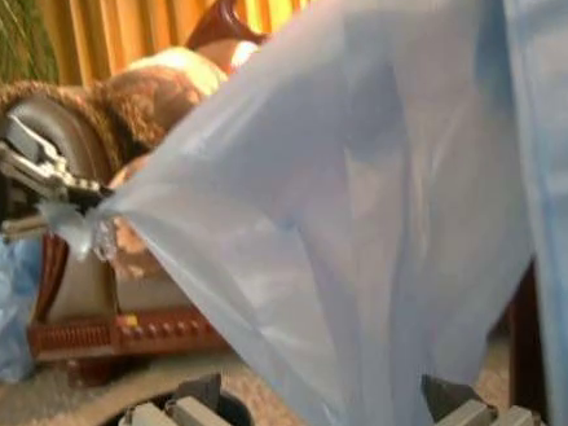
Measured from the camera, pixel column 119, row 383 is 45.7 inches away.
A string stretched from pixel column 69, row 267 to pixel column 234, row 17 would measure 44.4 inches.
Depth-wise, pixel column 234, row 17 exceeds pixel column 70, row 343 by 30.3 inches.
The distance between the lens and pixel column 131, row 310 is 43.4 inches.
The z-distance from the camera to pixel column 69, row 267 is 43.5 inches.
